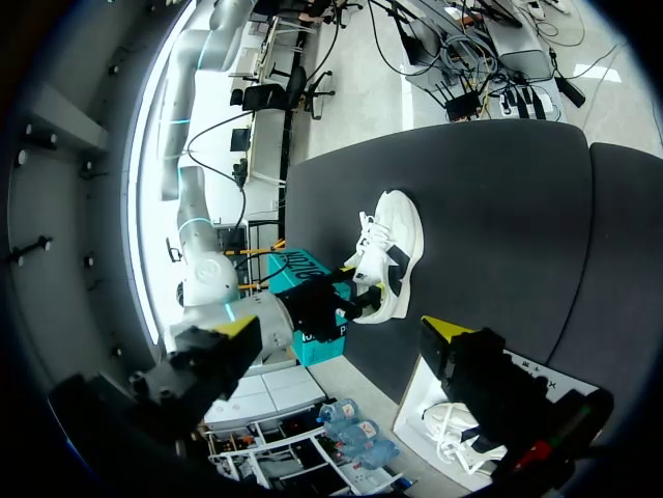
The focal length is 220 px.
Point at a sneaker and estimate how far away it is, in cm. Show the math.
Position in the image: (390, 246)
Edge pixels: (357, 250), (414, 266)
Size in the image = √((414 − 357)² + (266 − 250)²) = 59 px
True size ≈ 12.1 cm
Depth = focal length × true size ÷ size in the image = 220 × 12.1 ÷ 59 = 45.1 cm
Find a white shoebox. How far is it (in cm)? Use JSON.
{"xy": [425, 393], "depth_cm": 38.4}
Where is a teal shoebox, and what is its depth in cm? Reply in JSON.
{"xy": [312, 352], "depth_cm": 63.8}
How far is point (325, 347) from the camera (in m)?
0.66
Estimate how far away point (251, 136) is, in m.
2.46
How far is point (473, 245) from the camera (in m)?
0.32
